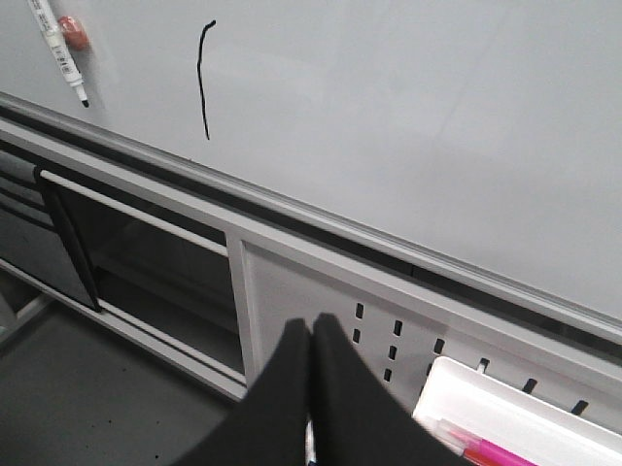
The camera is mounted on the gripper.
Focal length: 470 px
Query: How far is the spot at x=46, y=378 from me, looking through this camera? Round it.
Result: Approximately 119 cm.
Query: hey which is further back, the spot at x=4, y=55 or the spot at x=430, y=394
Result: The spot at x=4, y=55.
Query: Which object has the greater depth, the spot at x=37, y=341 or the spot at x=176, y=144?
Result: The spot at x=37, y=341.
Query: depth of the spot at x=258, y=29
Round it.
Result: Approximately 32 cm.
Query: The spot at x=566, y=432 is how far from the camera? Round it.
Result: Approximately 40 cm.
